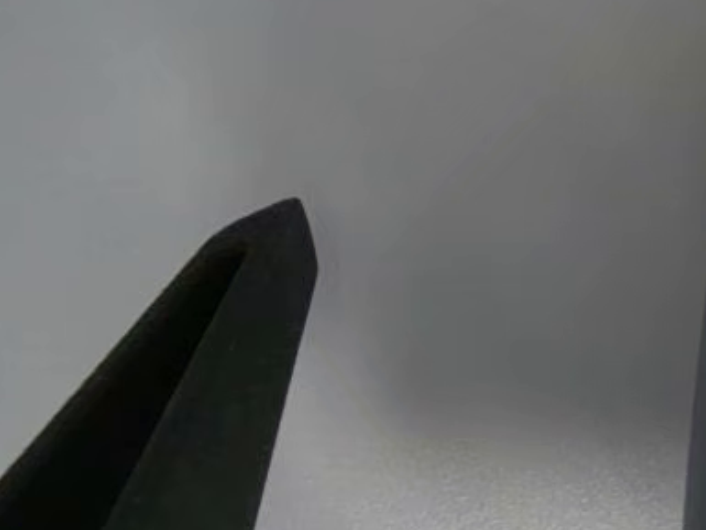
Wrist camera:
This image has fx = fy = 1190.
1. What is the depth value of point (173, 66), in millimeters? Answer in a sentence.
Seen from the camera, point (173, 66) lies at a depth of 148 mm.
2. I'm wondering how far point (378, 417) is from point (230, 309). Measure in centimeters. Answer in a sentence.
The distance separating point (230, 309) and point (378, 417) is roughly 4.0 cm.
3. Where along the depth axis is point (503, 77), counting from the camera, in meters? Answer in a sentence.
In camera coordinates, point (503, 77) has a depth of 0.135 m.
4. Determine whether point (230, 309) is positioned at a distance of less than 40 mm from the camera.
No.
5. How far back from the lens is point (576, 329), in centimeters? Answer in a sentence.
Relative to the camera, point (576, 329) sits at a depth of 13.5 cm.
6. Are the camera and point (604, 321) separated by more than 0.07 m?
Yes.
